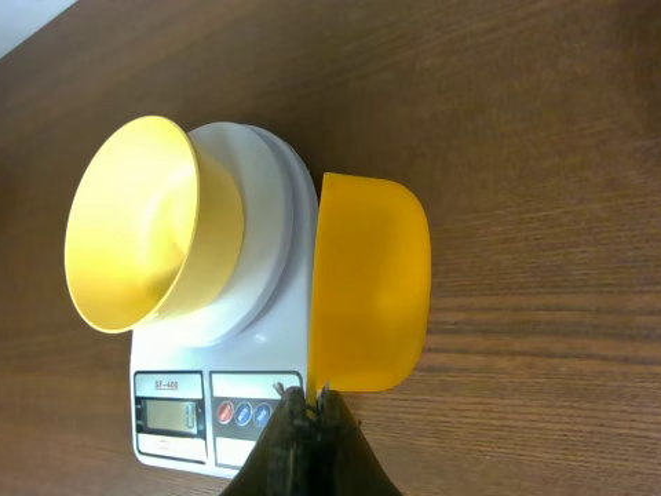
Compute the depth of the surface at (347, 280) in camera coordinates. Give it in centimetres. About 9.7 centimetres
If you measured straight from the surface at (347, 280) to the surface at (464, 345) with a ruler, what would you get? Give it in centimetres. About 14.3 centimetres
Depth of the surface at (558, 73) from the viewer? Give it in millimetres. About 222 millimetres
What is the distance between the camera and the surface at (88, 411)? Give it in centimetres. About 35.9 centimetres
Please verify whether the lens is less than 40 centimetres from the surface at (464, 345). Yes
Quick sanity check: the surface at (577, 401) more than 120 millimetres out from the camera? Yes
